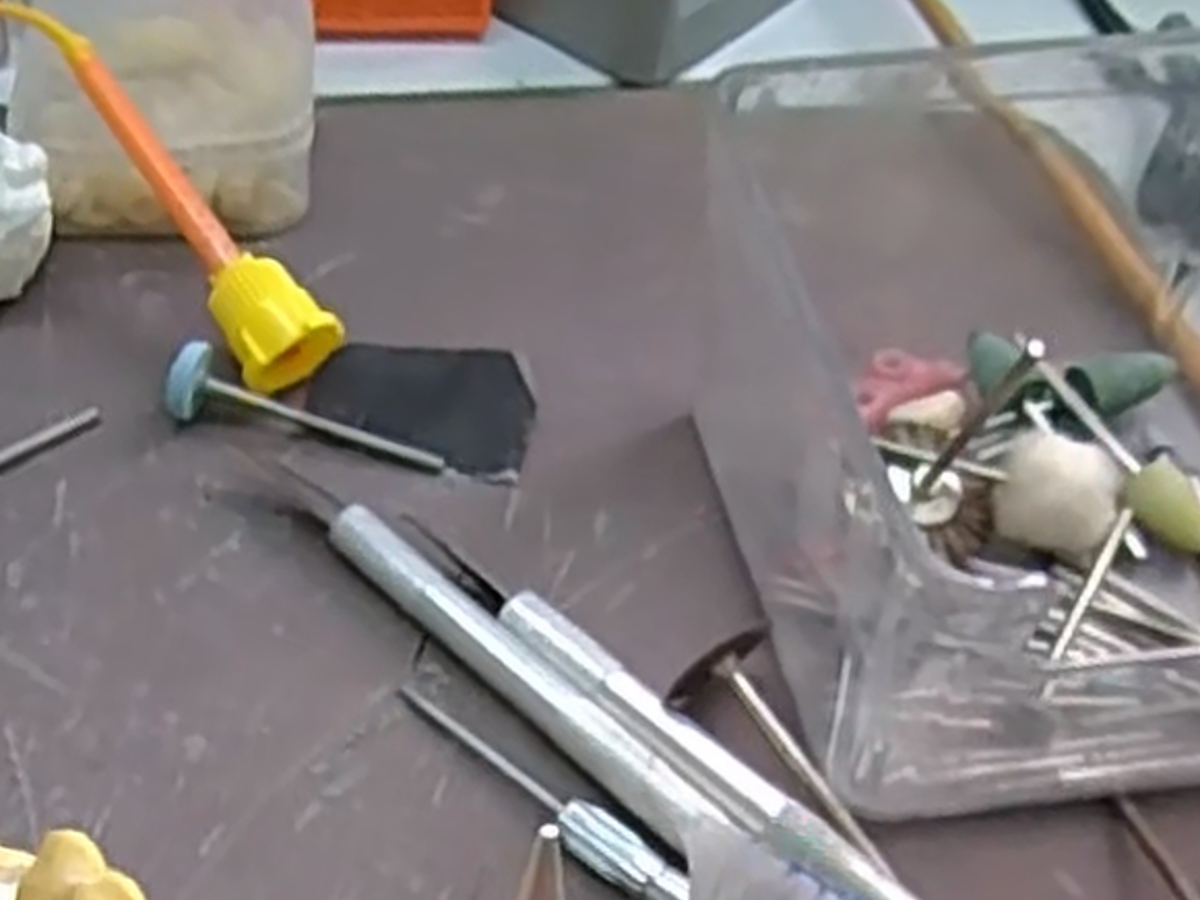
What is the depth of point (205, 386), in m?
0.245
